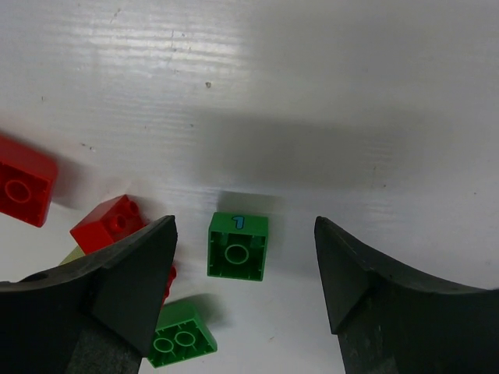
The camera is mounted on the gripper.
### In the camera image, is it false that the green brick at x=238, y=237 isn't on the red studded plastic brick at x=28, y=171's left?
no

### For a loop over y counting up from 0 in top-left-origin pixel coordinates, which is reached first, the green brick at x=238, y=237 or the red studded plastic brick at x=28, y=171?
the red studded plastic brick

### To centre the red studded plastic brick at x=28, y=171 by extending the frame, which side should I extend, right or left?
left

